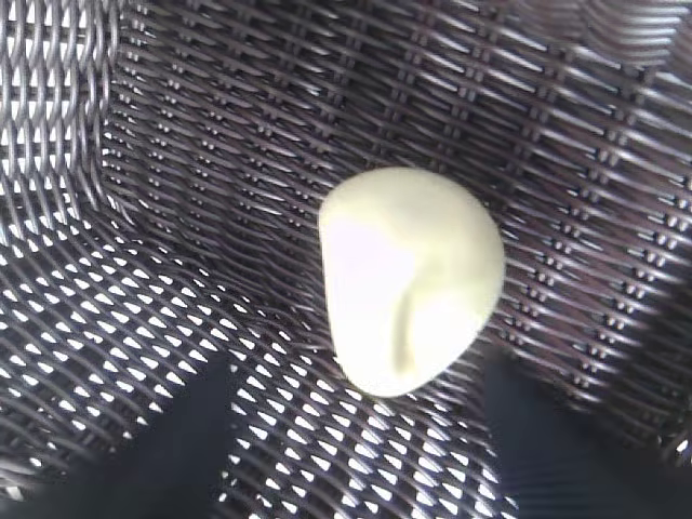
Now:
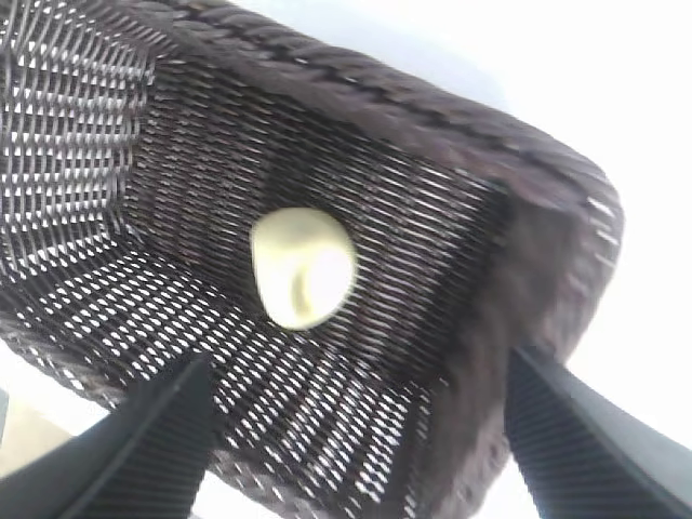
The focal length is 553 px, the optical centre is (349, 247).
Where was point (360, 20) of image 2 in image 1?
out of view
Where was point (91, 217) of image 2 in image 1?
[47, 184]
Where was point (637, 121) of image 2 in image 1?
out of view
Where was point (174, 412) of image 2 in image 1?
on the gripper
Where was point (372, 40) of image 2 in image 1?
out of view
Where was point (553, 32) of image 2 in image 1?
out of view
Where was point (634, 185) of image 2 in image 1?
out of view
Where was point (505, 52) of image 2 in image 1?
out of view
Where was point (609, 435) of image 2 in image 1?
on the gripper
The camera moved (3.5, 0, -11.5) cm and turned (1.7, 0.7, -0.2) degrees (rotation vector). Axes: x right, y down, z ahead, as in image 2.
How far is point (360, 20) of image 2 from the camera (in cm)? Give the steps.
Same point in image 1: out of view, so can't triangulate
Depth: about 25.3 cm
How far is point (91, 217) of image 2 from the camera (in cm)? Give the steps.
Same point in image 1: (47, 184)
Lens distortion: small
With the camera's turn undone = (47, 184) rotated by (-1.7, -0.7, 0.2) degrees = (39, 199)
Disparity in x = 39 - 91 = -52 px
Pixels from centre = 39 - 349 = -310 px
Depth = (focal length * move right - pixels from centre * move ahead) / disparity = (553 * 3.5 - (-310) * (-11.5)) / (-52) = (1935.5 - 3565) / (-52) = -1629.5 / (-52) = 31.3 cm
